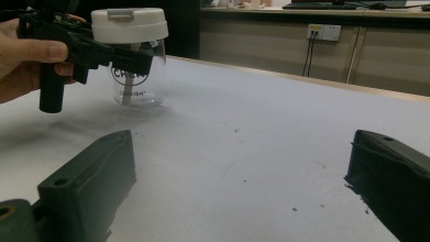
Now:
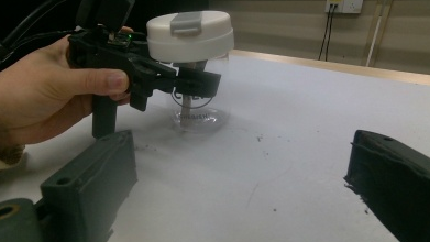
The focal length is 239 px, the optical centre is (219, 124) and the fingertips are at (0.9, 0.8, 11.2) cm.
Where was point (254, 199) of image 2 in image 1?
[228, 174]
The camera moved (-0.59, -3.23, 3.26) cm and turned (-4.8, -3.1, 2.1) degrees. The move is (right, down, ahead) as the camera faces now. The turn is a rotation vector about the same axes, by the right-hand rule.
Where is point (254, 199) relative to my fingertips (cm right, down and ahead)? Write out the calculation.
Match in image 1: (228, 174)
Lens distortion: small
Without the rotation = (228, 174) rotated by (4.8, 3.1, -2.1) degrees = (242, 153)
Parallax in y = 153 − 199 = -46 px
Pixels from centre = 153 − 124 = 29 px
Depth = (focal length × move down − pixels from centre × move ahead) ÷ parallax = (239 × (-3.23) − 29 × 3.26) ÷ (-46) = (-771.97 − 94.54) ÷ (-46) = -866.51 ÷ (-46) = 18.8 cm
Right of the camera = (x − centre x) × depth ÷ focal length = (254 − 219) × 18.8 ÷ 239 = 2.8 cm
Down from the camera = (y − centre y) × depth ÷ focal length = (199 − 124) × 18.8 ÷ 239 = 5.9 cm
From the fingertips = (right, down, depth) − fingertips = (2.8, 5.9, 18.8) − (0.9, 0.8, 11.2) = (1.9, 5.1, 7.6) cm
Is that point where the fingertips would close? no
